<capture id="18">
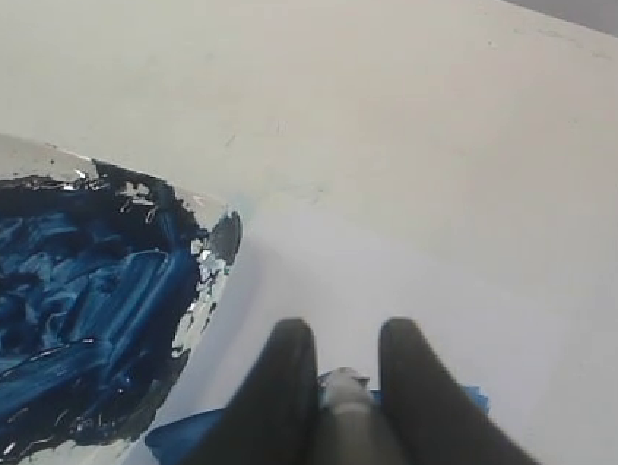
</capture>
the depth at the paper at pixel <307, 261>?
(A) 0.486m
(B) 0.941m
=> A
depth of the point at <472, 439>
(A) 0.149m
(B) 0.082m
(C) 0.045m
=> B
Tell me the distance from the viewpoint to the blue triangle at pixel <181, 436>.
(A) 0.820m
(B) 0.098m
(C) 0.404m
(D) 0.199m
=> C
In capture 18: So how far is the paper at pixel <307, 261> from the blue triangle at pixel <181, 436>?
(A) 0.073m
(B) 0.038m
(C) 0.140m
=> C
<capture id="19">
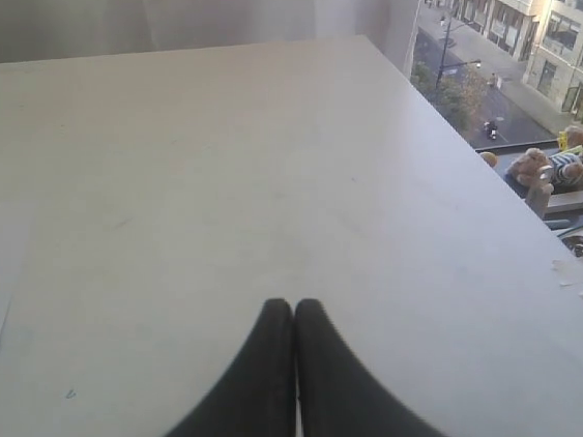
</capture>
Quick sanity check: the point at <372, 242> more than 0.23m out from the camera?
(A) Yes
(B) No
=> A
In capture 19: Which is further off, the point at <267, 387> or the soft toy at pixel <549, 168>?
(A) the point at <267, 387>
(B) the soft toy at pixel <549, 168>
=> B
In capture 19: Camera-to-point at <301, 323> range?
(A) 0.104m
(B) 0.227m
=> A
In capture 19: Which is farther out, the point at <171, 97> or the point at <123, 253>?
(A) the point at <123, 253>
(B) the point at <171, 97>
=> B
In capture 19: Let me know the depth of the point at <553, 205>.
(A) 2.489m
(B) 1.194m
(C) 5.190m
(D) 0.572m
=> B
